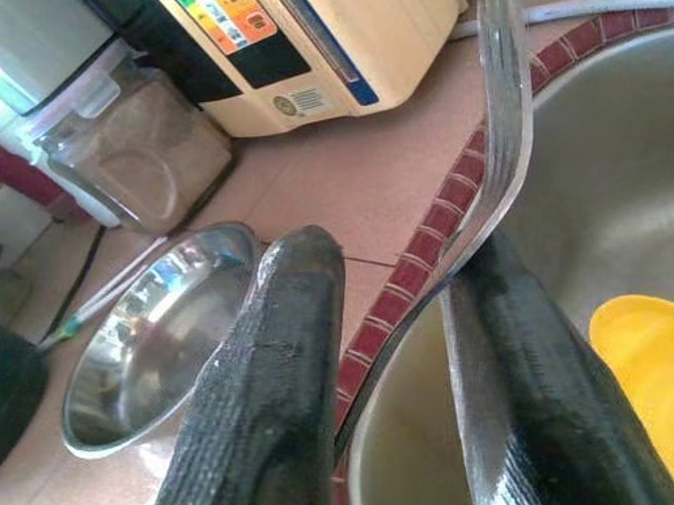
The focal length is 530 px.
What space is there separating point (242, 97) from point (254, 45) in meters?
0.07

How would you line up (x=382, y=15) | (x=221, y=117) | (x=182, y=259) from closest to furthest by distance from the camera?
1. (x=382, y=15)
2. (x=182, y=259)
3. (x=221, y=117)

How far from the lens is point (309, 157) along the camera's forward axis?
0.42 m

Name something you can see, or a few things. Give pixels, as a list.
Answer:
- fork [508, 80]

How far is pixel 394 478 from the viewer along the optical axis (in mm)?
245

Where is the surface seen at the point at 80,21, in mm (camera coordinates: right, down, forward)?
(-206, -185, 420)

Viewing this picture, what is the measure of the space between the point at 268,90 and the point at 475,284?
337 mm

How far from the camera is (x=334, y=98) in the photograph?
13.82 inches

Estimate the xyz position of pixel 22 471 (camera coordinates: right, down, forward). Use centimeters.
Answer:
(-22.5, 15.7, 39.2)

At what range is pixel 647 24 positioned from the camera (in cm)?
27.6

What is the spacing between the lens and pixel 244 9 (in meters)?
0.32

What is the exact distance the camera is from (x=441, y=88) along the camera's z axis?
357mm

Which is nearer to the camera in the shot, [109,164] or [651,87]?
[651,87]

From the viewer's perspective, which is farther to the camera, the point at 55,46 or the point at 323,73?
the point at 55,46

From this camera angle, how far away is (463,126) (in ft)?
1.04

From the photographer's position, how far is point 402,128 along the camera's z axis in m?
0.36

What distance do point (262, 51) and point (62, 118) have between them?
18.0cm

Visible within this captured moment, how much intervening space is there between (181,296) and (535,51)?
28.8 centimetres
